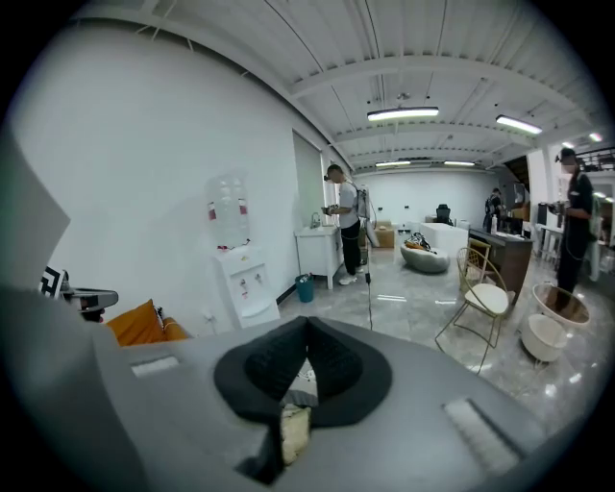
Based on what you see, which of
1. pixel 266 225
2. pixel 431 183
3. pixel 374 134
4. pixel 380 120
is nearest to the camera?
pixel 266 225

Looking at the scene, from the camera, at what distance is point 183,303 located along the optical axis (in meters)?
0.747

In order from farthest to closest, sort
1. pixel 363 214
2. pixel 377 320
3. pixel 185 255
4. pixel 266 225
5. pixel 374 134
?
1. pixel 374 134
2. pixel 363 214
3. pixel 266 225
4. pixel 377 320
5. pixel 185 255

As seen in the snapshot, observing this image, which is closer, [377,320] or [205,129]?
[205,129]

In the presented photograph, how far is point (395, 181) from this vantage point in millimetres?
4374

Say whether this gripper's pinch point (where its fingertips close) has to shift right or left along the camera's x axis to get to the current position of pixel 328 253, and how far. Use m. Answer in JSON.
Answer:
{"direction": "right", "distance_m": 0.251}

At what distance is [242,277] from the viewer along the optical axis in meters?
0.813

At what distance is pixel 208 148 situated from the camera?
33.44 inches

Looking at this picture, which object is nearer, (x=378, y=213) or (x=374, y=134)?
(x=374, y=134)

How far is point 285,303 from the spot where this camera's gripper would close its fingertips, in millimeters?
1723

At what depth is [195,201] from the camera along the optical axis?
2.727 ft

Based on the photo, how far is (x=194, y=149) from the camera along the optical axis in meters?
0.762

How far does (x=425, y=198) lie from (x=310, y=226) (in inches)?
177.99

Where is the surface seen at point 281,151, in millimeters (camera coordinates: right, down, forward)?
(-353, -1205, 1633)

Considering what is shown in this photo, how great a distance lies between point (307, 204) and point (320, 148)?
146.7cm

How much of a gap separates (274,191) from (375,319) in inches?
67.27

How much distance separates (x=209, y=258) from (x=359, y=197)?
1755 millimetres

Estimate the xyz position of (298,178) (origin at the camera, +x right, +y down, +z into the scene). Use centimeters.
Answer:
(-17.0, -110.3, 222.4)

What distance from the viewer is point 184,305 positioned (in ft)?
2.485

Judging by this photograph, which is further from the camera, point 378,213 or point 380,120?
point 378,213

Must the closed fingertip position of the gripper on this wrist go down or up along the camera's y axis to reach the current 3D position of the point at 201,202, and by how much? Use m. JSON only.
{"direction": "up", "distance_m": 0.365}

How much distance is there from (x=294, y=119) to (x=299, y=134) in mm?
255

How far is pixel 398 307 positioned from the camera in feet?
4.368

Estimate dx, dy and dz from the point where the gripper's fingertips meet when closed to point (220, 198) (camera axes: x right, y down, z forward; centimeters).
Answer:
(-51.3, -33.3, 64.7)

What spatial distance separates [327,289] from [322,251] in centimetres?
53.3

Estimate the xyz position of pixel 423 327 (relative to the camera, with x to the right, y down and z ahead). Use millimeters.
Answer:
(1011, 719, 981)

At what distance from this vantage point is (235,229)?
0.821m
